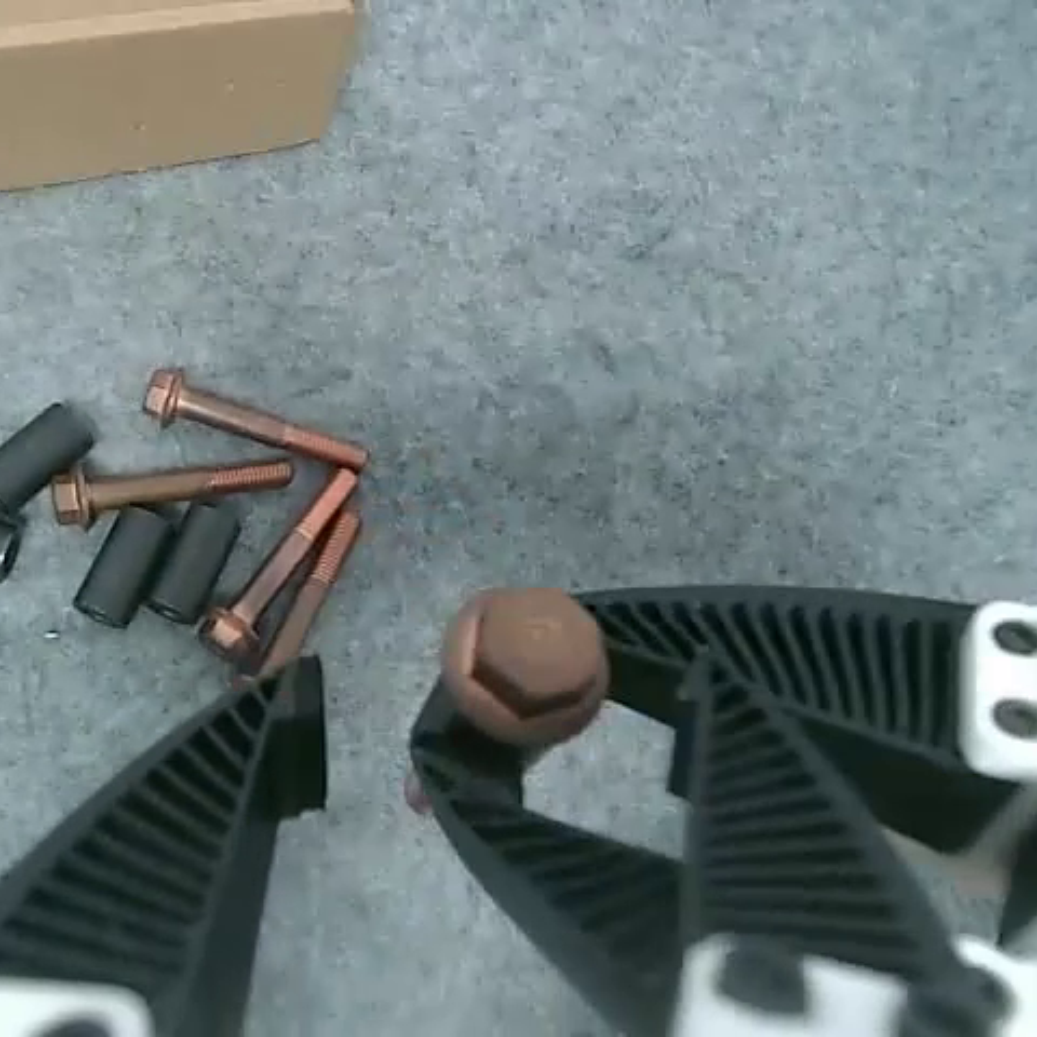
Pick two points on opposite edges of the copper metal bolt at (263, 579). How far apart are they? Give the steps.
Physical size ≈ 5.7 cm
Opposite edges: (217, 654), (313, 499)
Apparent size = sqrt((313 - 217)^2 + (654 - 499)^2) = 182 px
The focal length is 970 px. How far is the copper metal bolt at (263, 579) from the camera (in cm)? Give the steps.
Distance from the camera = focal length * physical size / apparent size = 970 * 5.7 / 182 = 30.4 cm
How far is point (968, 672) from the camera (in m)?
0.113
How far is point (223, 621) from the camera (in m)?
0.284
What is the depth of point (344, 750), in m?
0.301
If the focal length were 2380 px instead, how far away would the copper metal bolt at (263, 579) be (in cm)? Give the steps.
Distance from the camera = focal length * physical size / apparent size = 2380 * 5.7 / 182 = 74.5 cm
